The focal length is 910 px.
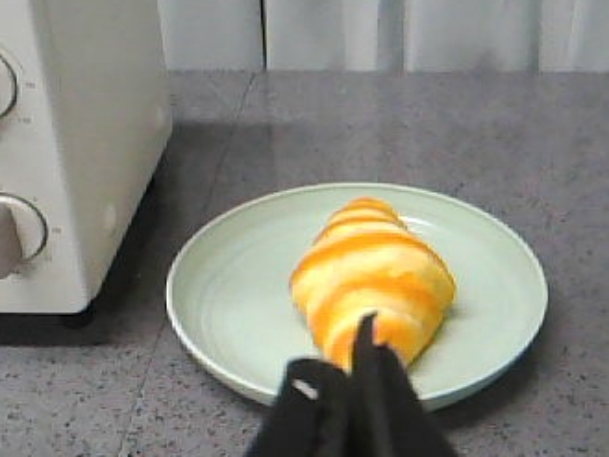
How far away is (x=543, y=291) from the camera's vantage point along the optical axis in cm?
45.9

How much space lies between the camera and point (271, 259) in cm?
53.0

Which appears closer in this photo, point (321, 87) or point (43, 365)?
point (43, 365)

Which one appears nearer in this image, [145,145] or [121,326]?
[121,326]

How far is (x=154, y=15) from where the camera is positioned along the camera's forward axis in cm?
56.8

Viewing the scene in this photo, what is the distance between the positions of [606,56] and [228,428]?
1.618ft

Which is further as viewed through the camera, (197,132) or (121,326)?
(197,132)

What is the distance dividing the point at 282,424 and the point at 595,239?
0.49 m

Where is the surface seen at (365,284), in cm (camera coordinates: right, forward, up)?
(3.0, 44.3, -2.7)

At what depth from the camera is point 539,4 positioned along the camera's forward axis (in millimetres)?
740

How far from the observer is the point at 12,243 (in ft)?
1.39

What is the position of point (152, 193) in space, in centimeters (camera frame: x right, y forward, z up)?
(-10.2, 61.2, 2.4)

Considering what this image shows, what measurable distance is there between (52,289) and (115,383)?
0.182 feet

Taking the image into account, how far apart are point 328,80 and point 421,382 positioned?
0.38m

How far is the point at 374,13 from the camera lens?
0.74 metres

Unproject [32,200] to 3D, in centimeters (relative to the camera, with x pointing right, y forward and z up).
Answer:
(-12.4, 42.2, 1.3)

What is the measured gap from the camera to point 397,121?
69.5cm

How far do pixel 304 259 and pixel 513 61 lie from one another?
0.38m

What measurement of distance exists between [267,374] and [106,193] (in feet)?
0.41

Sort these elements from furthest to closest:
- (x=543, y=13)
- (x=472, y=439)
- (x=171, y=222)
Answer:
(x=543, y=13)
(x=171, y=222)
(x=472, y=439)

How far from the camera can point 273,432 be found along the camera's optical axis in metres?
0.09

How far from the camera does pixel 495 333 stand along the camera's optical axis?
1.509 feet

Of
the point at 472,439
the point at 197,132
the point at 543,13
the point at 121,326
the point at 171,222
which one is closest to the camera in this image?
the point at 472,439
